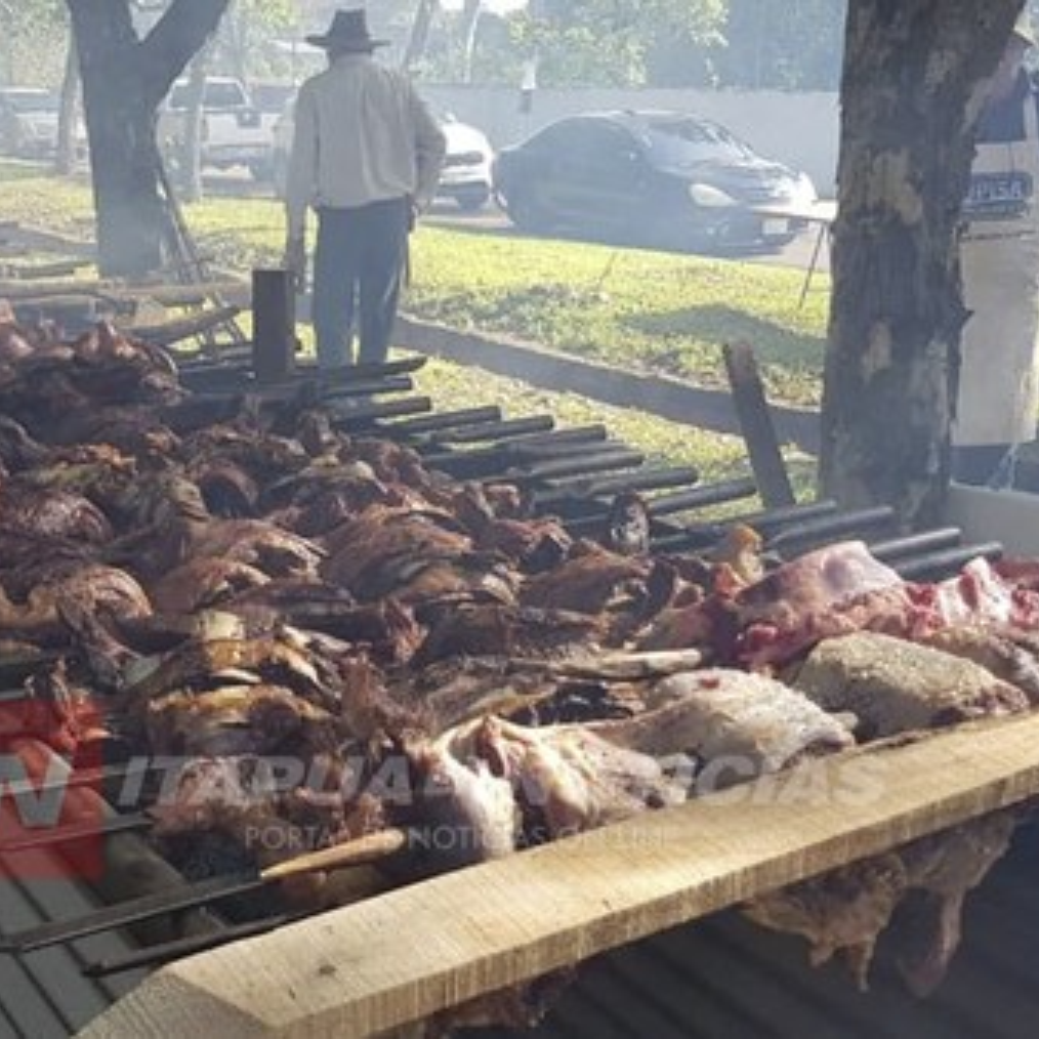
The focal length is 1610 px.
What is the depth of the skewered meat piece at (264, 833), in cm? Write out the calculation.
Edges: (153, 804), (385, 881)
Actual span ≈ 40.7 cm
Apparent span = √((385 - 153)² + (881 - 804)²) = 244 px
Depth = focal length × actual span / apparent span = 1610 × 40.7 / 244 = 268.6 cm
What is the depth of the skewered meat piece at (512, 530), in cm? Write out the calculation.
Edges: (457, 486), (558, 564)
Actual span ≈ 34.8 cm
Apparent span = √((558 - 457)² + (564 - 486)²) = 128 px
Depth = focal length × actual span / apparent span = 1610 × 34.8 / 128 = 437.7 cm
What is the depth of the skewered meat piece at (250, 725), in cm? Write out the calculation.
Edges: (140, 721), (337, 719)
Actual span ≈ 37.2 cm
Apparent span = √((337 - 140)² + (721 - 719)²) = 197 px
Depth = focal length × actual span / apparent span = 1610 × 37.2 / 197 = 304.0 cm
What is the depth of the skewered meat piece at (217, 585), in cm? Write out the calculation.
Edges: (153, 607), (262, 571)
Actual span ≈ 28.4 cm
Apparent span = √((262 - 153)² + (607 - 571)²) = 115 px
Depth = focal length × actual span / apparent span = 1610 × 28.4 / 115 = 397.6 cm
